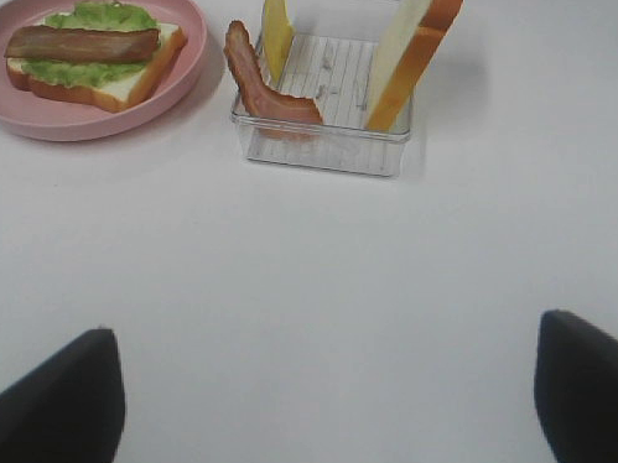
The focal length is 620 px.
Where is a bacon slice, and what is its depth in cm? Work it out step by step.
Position in the image: (76, 45)
Edge pixels: (9, 42), (156, 47)
Span in pixels = sqrt((156 - 9)**2 + (47 - 42)**2) = 147 px
Real span ~ 12.4 cm
Distance from the camera = focal length * real span / span in pixels = 620 * 12.4 / 147 = 52.3 cm
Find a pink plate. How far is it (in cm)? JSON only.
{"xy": [29, 115], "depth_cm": 50.4}
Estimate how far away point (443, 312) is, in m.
0.398
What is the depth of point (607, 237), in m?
0.439
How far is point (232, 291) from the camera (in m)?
0.407
